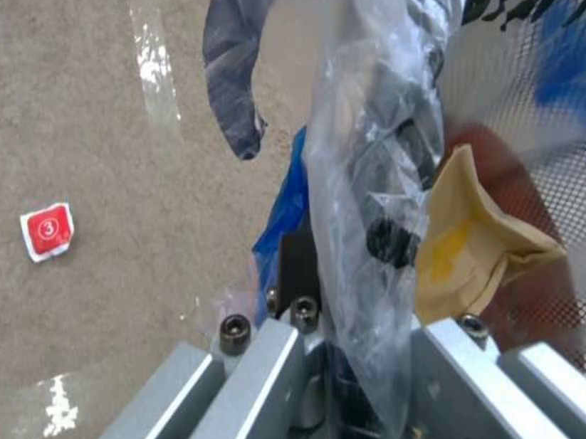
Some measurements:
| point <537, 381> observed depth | 0.072 m. |
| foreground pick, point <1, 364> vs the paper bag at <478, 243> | The paper bag at <478, 243>. |
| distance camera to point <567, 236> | 0.185 m. |
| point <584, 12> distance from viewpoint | 0.146 m. |
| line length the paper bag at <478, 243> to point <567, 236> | 0.050 m. |
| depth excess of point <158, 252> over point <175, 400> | 0.347 m. |
